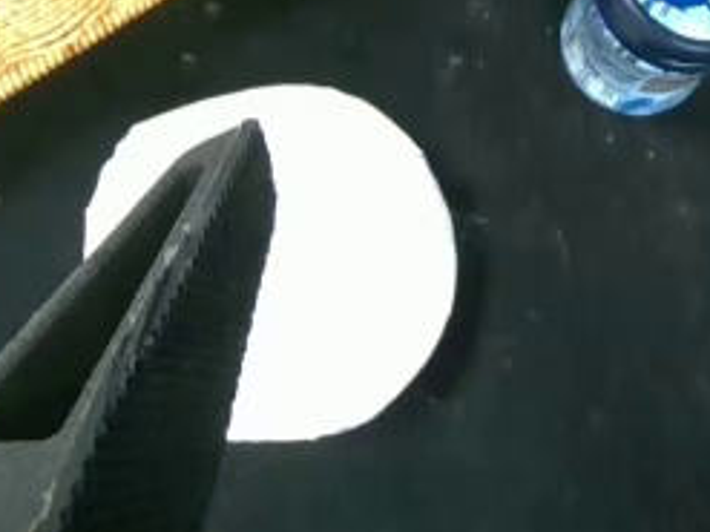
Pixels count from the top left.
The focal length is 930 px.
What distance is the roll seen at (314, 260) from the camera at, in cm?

27.5

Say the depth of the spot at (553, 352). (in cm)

28.8

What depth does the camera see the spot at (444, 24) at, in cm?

29.4

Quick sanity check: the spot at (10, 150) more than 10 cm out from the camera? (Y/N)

Y

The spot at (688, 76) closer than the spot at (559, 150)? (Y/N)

Y

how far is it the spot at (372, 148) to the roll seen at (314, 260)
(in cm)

3.7

